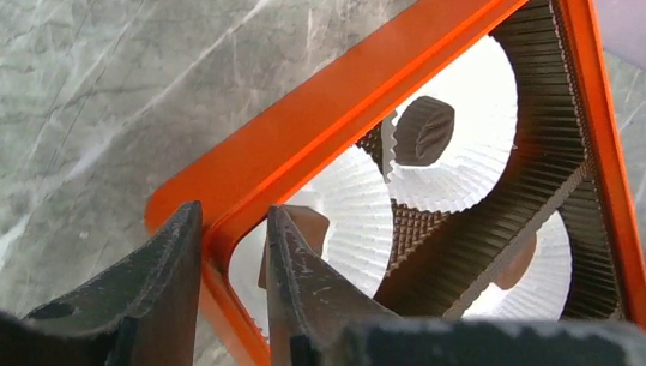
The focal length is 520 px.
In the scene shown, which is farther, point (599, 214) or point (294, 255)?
point (599, 214)

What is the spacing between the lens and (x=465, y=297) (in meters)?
0.236

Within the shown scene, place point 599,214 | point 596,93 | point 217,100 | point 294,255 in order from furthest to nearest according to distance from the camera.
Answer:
point 599,214
point 596,93
point 217,100
point 294,255

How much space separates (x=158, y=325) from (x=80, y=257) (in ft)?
0.351

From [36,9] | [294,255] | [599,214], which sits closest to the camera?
[294,255]

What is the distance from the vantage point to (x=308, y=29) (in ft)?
0.709

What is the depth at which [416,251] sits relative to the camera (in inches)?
10.16

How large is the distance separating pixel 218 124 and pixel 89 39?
0.057m

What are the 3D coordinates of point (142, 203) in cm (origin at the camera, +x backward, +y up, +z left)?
(-18.5, -0.8, 6.7)

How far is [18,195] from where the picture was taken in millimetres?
158

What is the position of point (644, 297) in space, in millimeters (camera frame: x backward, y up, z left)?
(-317, -63, -179)

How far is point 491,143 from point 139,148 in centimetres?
17.0

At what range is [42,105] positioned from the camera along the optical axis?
158 mm

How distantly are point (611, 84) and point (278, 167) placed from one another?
309 mm

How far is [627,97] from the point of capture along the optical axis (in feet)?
1.290

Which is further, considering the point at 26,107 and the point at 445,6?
the point at 445,6

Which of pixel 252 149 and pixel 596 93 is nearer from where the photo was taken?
pixel 252 149

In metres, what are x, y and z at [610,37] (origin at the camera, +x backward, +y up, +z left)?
(-0.342, 0.091, -0.178)

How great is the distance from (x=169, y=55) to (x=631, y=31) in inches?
11.18

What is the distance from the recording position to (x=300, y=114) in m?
0.189

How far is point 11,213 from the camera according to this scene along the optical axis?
158mm

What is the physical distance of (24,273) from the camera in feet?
0.538

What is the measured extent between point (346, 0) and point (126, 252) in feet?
0.460
